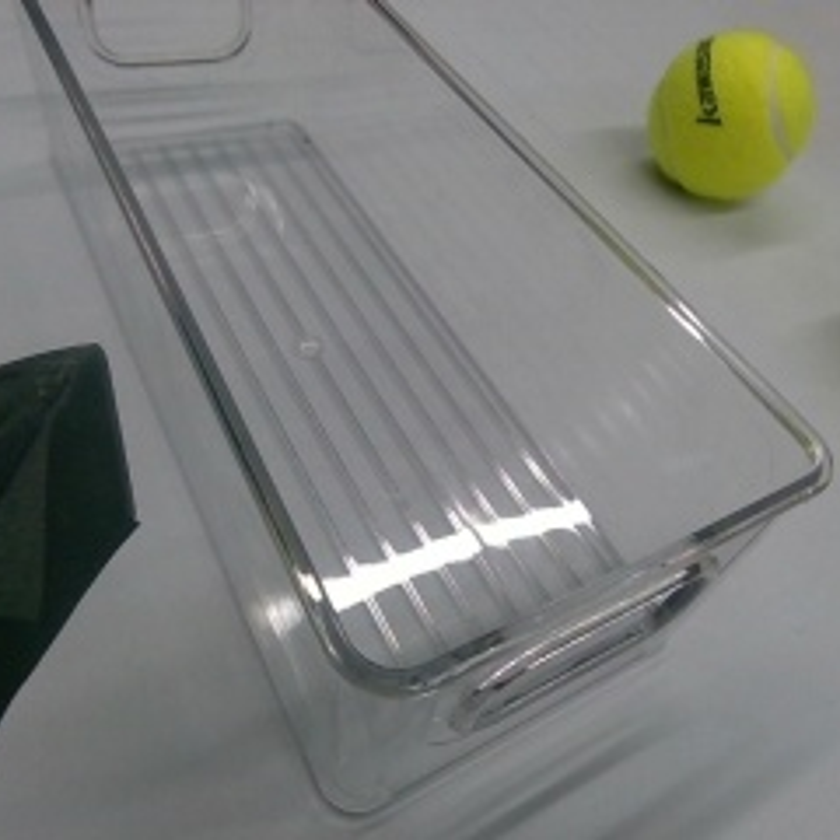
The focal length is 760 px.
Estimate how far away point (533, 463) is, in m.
0.222
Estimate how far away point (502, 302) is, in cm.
26.7
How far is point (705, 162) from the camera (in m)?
0.311
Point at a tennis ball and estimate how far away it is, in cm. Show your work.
Location: (733, 96)
Edge pixels: (649, 115), (813, 115)
Size in the image = 813 - 649 = 164 px
Actual size ~ 6.5 cm
Distance = focal length * actual size / size in the image = 760 * 6.5 / 164 = 30.1 cm
